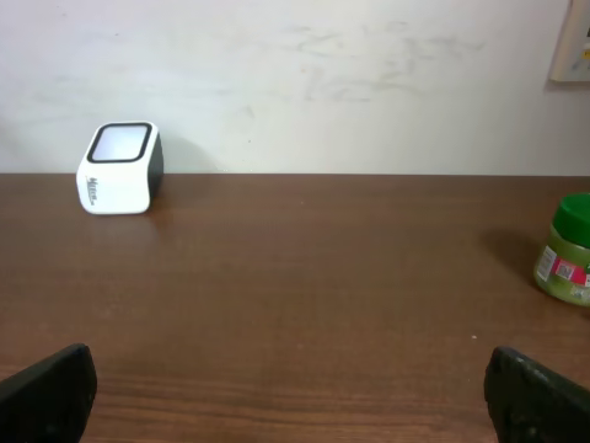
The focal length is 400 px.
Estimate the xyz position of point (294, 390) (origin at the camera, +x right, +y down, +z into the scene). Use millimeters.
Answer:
(-1, 122, 288)

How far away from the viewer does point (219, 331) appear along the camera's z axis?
33.7 centimetres

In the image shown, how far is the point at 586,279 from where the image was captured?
34.5 centimetres

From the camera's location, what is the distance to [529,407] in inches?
3.12

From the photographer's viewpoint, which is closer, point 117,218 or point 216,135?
point 117,218

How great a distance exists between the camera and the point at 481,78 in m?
0.552

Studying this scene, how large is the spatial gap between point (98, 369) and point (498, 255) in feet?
1.317

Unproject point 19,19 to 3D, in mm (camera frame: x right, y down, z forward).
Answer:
(-379, -278, 535)

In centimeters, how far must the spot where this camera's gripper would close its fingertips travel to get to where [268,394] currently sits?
21.0

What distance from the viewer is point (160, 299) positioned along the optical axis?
1.228 ft

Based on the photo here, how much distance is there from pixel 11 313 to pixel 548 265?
494mm

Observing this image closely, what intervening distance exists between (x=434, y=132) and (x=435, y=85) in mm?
68

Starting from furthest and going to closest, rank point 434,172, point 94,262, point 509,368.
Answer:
point 434,172 > point 94,262 > point 509,368

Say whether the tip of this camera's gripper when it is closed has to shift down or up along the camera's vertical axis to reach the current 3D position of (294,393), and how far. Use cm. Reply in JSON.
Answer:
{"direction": "down", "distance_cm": 8.8}

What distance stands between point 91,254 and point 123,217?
8.4 cm

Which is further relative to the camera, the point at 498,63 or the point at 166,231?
the point at 498,63

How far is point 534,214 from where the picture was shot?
51.0cm

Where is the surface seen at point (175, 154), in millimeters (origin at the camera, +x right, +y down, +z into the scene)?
(-189, -106, 625)

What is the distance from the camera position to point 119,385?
292 millimetres

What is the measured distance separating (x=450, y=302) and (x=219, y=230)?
26.7 cm

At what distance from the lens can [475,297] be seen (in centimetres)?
37.4

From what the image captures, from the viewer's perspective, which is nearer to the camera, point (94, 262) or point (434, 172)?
point (94, 262)

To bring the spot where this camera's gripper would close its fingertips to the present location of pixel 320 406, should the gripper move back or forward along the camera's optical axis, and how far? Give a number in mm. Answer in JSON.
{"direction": "forward", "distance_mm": 181}

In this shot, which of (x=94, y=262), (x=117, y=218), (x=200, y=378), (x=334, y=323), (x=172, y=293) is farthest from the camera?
(x=117, y=218)

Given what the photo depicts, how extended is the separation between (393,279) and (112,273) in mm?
288

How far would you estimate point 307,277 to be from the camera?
0.400 m

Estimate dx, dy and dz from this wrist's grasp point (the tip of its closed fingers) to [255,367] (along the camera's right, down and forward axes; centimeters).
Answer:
(-2.9, 7.7, 21.0)
